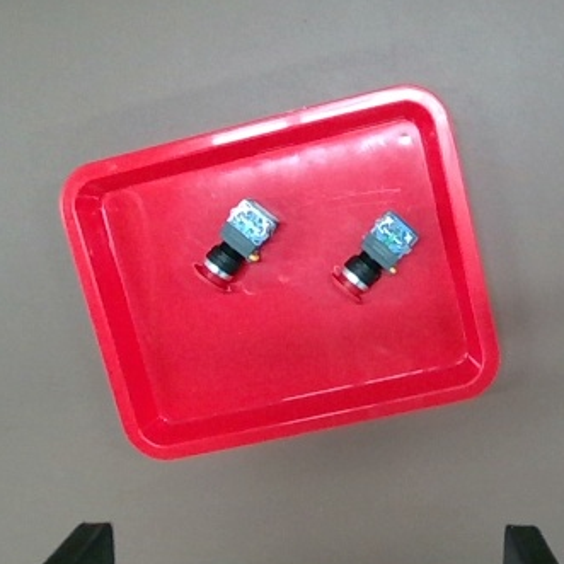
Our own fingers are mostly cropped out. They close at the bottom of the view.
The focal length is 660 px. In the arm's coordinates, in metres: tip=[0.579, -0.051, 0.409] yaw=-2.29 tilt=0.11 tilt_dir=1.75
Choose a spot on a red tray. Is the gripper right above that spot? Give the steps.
Red tray: pixel (270, 358)
Going straight down, the gripper lands at: (372, 284)
Error right in the image ≈ -0.093 m
Error up in the image ≈ -0.070 m
Image right, in the arm's axes = (cos(yaw), sin(yaw)) = (cos(-2.29), sin(-2.29)) = (-0.659, -0.752)
Image up, in the arm's axes = (-sin(yaw), cos(yaw)) = (0.752, -0.659)
Move = error right × image right + error up × image up = -0.093 × (-0.659, -0.752) + (-0.070) × (0.752, -0.659) = (0.009, 0.116) m
New position = tip + move = (0.579, -0.051) + (0.009, 0.116) = (0.588, 0.065) m
Distance to move = √(0.009² + 0.116²) = 0.116 m
Lined up (within 0.02 m)? 0.116 ≥ 0.02, so no
